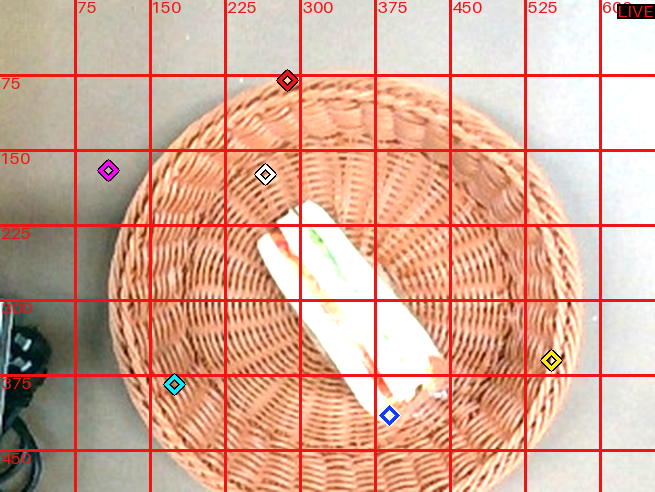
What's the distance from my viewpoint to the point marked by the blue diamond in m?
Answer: approximately 0.441 m
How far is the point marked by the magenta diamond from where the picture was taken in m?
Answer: approximately 0.557 m
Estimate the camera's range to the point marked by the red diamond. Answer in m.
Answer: approximately 0.484 m
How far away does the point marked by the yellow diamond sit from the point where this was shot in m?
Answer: approximately 0.494 m
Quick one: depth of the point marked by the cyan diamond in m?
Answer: approximately 0.540 m
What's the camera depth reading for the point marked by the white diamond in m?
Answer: approximately 0.534 m
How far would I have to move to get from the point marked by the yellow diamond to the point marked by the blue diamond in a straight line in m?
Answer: approximately 0.118 m
